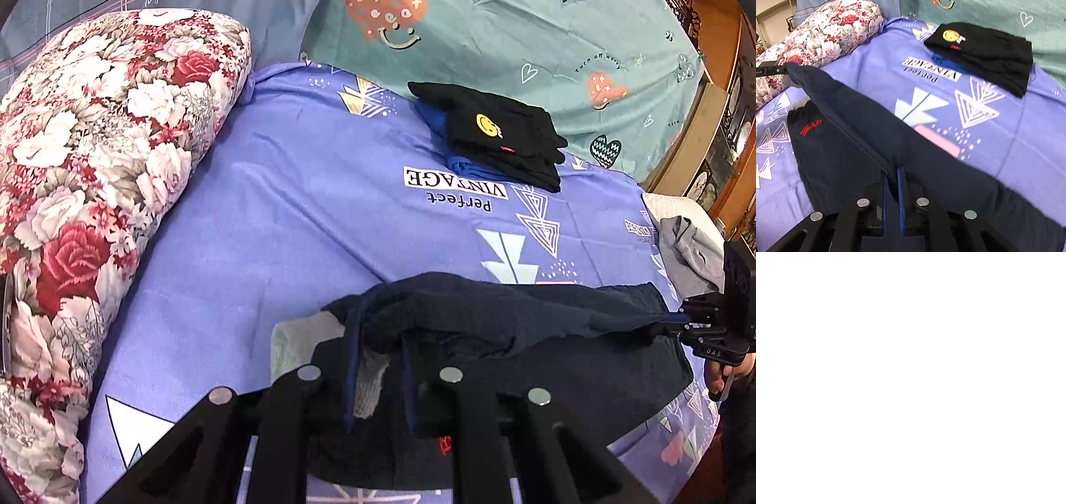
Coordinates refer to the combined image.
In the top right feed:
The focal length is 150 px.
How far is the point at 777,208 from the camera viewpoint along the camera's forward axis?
0.156 metres

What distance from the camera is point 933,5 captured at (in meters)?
0.474

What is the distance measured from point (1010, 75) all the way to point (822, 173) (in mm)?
426

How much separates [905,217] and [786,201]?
0.240 m

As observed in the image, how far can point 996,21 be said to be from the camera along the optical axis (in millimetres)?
357

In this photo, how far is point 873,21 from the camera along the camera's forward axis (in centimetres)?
52.0

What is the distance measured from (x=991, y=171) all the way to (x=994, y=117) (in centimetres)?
11.1

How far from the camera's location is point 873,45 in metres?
0.508

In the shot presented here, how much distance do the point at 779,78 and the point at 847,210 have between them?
554mm

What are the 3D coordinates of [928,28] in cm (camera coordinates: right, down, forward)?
(7.9, -37.5, 50.7)

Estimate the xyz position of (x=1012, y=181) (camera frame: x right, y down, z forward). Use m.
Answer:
(0.168, 0.086, 0.199)

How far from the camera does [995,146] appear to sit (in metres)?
0.243

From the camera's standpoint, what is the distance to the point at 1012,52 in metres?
0.271

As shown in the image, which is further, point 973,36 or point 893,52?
point 893,52

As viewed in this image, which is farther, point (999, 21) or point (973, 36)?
point (999, 21)

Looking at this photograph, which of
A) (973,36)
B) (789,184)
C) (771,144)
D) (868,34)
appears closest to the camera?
(789,184)

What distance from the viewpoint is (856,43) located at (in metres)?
0.536

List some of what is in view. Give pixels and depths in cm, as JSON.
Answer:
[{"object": "purple bedsheet", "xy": [1008, 130], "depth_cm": 25.6}]
